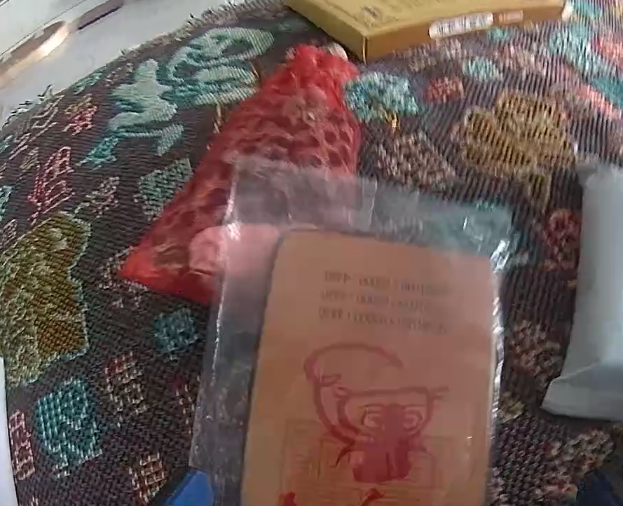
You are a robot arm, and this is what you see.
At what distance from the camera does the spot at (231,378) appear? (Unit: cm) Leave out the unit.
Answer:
11.4
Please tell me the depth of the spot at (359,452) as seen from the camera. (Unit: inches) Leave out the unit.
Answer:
4.2
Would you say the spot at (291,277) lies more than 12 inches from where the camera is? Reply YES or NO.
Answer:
NO
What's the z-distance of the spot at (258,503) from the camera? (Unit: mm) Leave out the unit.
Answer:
98
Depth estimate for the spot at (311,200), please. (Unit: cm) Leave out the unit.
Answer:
14.4
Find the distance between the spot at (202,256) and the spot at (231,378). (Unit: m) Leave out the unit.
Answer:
0.046
